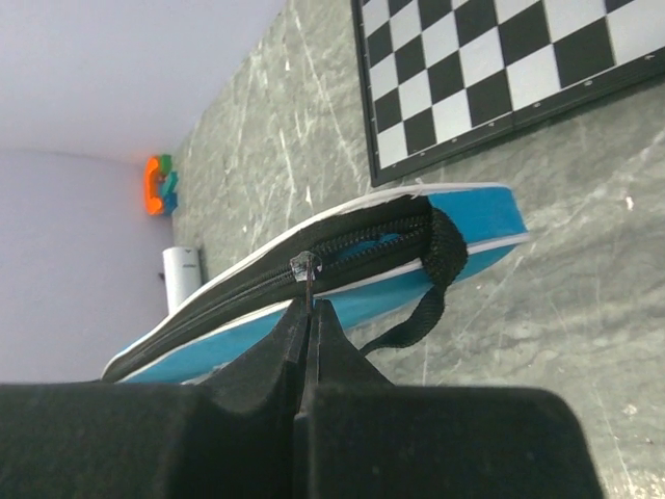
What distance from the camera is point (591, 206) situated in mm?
314

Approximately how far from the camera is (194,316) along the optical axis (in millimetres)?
191

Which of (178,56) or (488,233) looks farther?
(178,56)

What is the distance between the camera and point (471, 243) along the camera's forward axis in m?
0.152

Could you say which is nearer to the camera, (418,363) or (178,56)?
(418,363)

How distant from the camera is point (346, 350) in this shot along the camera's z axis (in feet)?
0.310

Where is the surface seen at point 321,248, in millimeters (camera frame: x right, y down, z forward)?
(-4, 0, 148)

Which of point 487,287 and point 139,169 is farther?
point 139,169

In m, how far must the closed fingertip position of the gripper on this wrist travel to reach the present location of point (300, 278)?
0.010

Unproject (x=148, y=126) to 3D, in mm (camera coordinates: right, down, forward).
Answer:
(-364, -243, 881)

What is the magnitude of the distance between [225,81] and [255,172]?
0.205 m

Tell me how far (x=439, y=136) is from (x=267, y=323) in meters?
0.278

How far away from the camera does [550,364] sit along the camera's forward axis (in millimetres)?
335

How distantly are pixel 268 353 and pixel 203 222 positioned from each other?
2.620ft

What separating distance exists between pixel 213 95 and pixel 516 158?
2.038 ft

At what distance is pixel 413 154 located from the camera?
1.363 feet

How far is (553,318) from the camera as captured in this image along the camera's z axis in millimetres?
334

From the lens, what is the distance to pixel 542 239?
0.340m

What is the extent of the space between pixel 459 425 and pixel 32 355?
96.9cm

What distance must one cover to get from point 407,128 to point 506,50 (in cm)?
10.7

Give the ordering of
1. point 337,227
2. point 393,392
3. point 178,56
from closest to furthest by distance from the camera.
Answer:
point 393,392, point 337,227, point 178,56

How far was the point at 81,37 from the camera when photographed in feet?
2.081

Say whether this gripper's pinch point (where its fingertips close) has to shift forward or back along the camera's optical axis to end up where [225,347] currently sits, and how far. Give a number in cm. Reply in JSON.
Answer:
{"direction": "forward", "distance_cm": 5.2}

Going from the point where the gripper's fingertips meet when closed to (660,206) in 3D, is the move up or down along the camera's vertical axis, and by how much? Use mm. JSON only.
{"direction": "up", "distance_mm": 45}

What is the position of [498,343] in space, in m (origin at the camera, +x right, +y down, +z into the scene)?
(0.135, 0.077, 0.368)

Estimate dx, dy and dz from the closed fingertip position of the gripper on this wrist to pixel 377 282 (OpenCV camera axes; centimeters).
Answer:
(2.2, -0.7, 0.4)

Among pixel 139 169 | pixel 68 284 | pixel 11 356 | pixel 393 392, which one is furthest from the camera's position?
pixel 139 169
